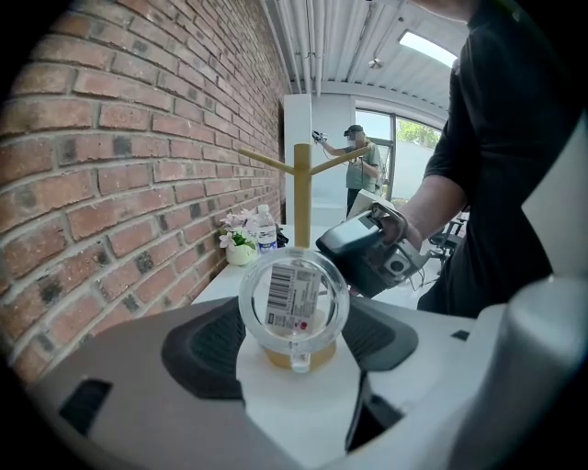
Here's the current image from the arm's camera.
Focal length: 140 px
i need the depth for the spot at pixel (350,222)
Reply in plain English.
The estimated depth of the spot at pixel (350,222) from the camera is 14.6 cm.
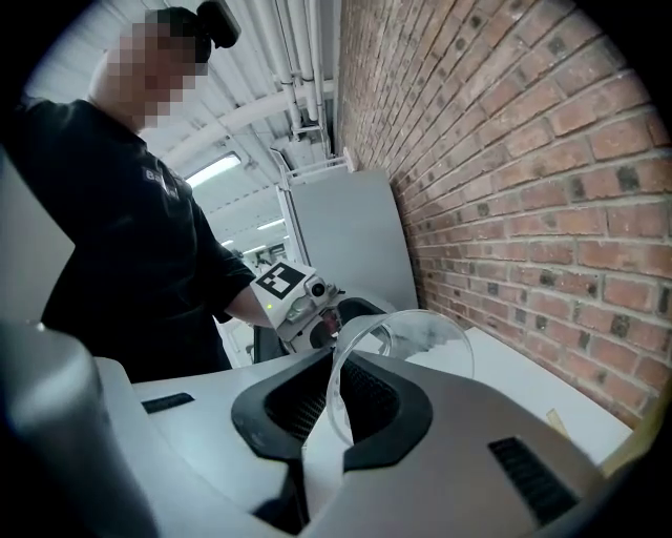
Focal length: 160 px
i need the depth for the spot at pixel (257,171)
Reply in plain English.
The estimated depth of the spot at pixel (257,171) from the camera is 237.0 cm.
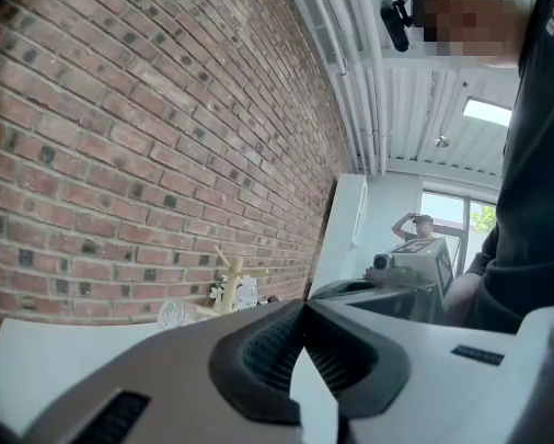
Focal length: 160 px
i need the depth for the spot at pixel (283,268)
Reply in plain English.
The estimated depth of the spot at pixel (283,268) from the camera is 110.7 cm.
